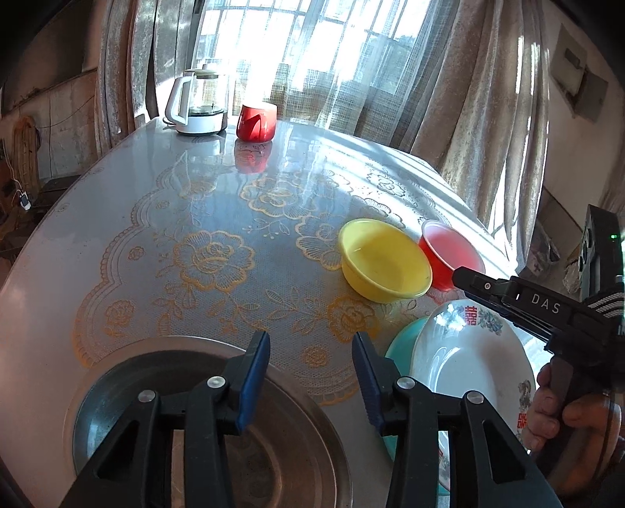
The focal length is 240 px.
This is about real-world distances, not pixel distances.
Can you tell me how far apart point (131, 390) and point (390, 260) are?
0.302m

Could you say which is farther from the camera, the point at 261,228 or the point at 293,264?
the point at 261,228

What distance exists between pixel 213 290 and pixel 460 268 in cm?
22.7

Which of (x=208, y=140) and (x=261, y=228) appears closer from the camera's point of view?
(x=261, y=228)

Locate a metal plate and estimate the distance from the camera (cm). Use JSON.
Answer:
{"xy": [297, 449], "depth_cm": 12.2}

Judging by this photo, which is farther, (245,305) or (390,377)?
(245,305)

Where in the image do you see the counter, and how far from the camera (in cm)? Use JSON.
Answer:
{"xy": [117, 219], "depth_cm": 24.1}

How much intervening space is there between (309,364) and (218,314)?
0.301ft

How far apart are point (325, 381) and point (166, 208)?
28.9 cm

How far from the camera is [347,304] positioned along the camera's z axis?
0.817 feet

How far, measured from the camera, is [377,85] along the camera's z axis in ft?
2.569

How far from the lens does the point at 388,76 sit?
0.744 metres

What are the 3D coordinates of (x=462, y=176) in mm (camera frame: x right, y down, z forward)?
(622, -393, 783)

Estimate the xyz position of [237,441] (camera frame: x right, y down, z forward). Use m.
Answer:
(-0.053, 0.123, 0.137)

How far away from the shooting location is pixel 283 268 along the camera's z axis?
0.852 ft

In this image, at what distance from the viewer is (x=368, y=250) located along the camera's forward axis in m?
0.298

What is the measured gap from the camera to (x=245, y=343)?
0.634ft

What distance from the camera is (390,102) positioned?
0.825 metres

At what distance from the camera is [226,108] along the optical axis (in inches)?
18.55
